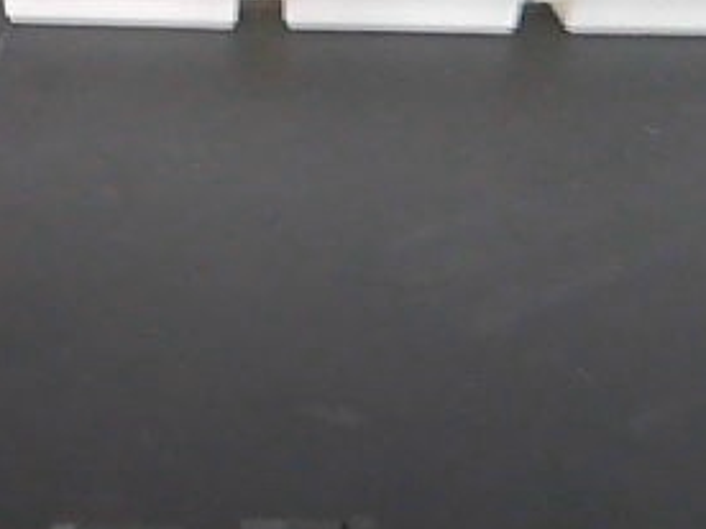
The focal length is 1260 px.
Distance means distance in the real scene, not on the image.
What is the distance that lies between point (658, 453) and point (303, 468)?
0.110 metres

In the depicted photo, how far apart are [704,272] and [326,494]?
209mm

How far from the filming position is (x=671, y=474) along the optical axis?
0.387 meters

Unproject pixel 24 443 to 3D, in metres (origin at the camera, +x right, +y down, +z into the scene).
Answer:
(-0.099, 0.054, 0.372)

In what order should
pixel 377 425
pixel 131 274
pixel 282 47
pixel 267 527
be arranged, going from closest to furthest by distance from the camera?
pixel 267 527 → pixel 377 425 → pixel 131 274 → pixel 282 47

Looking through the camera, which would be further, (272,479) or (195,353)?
(195,353)

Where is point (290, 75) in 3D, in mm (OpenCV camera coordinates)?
(-33, -99, 660)

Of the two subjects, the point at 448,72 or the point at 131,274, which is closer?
the point at 131,274

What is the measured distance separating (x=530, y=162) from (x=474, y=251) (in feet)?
0.302

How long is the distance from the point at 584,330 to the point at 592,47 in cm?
30.5

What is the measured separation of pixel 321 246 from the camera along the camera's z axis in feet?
1.632

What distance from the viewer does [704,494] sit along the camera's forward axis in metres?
0.380

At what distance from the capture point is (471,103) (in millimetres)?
639

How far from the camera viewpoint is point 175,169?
551mm

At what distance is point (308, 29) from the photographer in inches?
28.53

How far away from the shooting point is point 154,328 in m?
0.435

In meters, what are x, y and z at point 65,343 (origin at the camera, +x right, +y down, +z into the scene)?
(-0.098, 0.027, 0.422)

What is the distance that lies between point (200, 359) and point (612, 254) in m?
0.180

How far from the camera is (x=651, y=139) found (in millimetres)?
613

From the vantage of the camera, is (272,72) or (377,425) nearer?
(377,425)

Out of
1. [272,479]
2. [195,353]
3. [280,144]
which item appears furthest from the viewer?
[280,144]

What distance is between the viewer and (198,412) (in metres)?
0.394

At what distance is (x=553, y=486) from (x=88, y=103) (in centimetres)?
33.1
